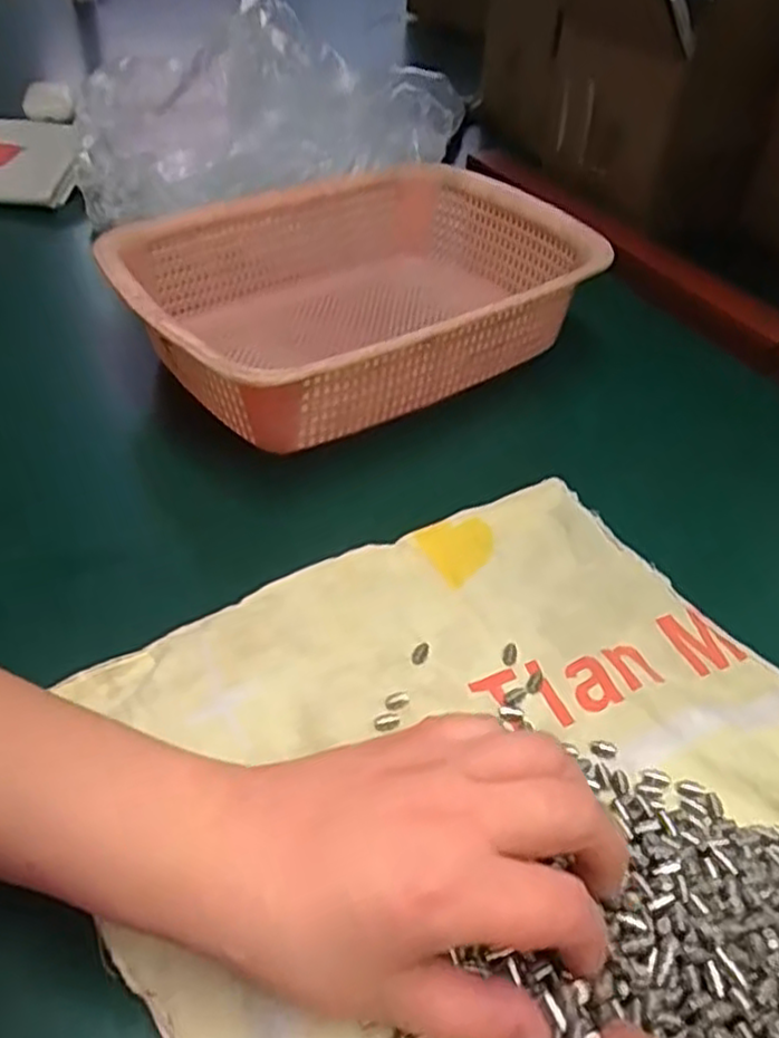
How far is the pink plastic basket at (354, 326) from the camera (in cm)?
51.4
